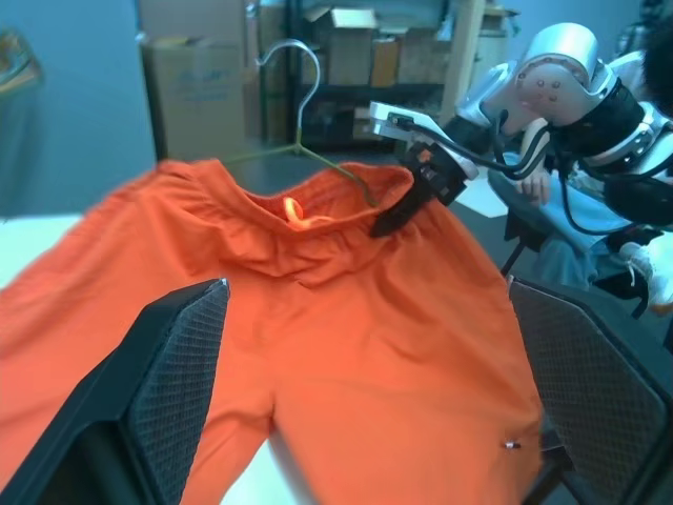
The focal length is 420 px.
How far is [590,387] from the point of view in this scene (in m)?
0.072

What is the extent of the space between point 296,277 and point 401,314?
0.358 feet

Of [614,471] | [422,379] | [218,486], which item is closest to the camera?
[614,471]

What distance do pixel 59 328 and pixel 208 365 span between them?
0.294 meters

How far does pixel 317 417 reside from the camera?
28.7 centimetres

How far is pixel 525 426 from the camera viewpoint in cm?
29.6

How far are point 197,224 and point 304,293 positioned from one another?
11.9 cm

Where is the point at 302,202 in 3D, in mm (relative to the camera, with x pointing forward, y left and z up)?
(446, 37, 55)

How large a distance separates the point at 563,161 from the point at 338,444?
315 millimetres

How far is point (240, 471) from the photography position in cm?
25.4

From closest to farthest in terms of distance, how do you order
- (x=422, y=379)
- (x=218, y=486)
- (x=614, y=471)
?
1. (x=614, y=471)
2. (x=218, y=486)
3. (x=422, y=379)

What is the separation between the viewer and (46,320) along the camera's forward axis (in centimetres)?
31.0

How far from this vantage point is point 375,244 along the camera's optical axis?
43.9cm

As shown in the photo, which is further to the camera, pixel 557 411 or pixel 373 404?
pixel 373 404

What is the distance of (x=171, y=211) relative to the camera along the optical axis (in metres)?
0.370

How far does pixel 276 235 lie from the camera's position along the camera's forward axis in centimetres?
41.1

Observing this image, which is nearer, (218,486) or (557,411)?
(557,411)

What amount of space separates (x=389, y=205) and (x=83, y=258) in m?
0.281

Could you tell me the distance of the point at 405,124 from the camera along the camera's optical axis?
0.387 metres

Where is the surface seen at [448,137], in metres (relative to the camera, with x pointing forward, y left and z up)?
(0.390, -0.106, 0.110)

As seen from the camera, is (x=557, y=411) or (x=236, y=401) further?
(x=236, y=401)

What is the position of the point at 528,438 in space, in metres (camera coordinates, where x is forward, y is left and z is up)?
(0.289, -0.135, -0.130)
